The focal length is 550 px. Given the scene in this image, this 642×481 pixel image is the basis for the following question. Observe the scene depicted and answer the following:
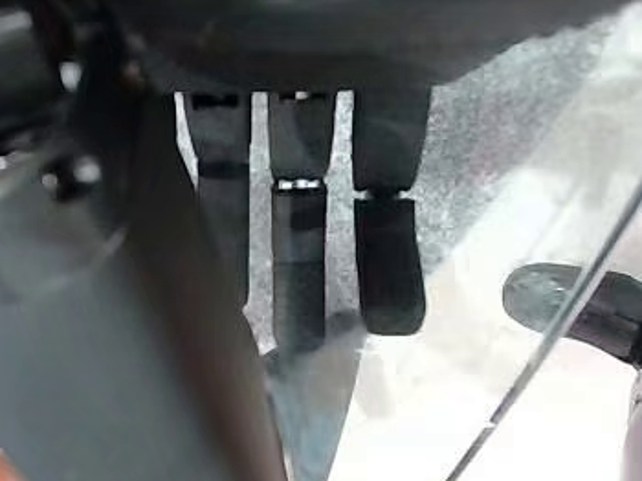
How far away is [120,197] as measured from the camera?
0.050 meters

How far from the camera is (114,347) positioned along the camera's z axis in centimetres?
5.4

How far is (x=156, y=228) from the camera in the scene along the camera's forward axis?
0.055m

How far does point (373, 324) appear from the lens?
151mm

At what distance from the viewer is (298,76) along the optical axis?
70 mm

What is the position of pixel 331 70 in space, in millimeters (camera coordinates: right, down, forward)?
(1, -21, 69)

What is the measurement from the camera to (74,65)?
0.049 metres

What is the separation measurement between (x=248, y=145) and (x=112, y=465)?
0.084 metres

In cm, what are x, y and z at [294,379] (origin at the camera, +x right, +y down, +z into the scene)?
(-0.9, 4.3, 17.4)

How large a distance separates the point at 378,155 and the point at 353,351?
80mm

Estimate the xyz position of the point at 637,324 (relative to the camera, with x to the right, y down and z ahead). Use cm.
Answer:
(28.8, 7.7, 55.7)

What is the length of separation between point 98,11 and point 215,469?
5.4cm

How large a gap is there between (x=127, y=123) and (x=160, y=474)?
4.2 centimetres

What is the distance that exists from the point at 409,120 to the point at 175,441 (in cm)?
9.2

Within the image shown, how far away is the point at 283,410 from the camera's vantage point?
17.5cm

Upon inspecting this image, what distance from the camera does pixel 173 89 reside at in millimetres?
74

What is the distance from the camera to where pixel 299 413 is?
0.612 feet
